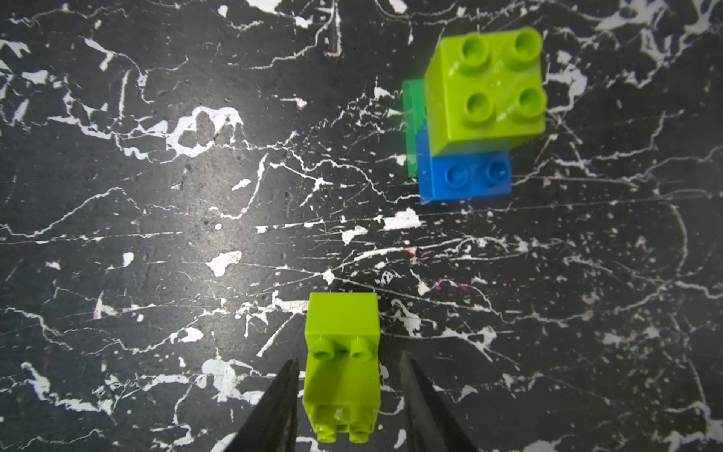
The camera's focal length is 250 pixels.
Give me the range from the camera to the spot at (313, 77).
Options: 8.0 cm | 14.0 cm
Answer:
14.0 cm
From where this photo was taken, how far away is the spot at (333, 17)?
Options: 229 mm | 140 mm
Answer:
140 mm
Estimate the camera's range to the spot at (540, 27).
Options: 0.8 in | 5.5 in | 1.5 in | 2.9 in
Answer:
5.5 in
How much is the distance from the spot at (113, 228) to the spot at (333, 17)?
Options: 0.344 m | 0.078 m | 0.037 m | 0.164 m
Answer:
0.164 m
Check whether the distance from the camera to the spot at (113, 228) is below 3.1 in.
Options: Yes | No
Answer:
No
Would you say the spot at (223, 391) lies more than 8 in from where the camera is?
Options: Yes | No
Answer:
No
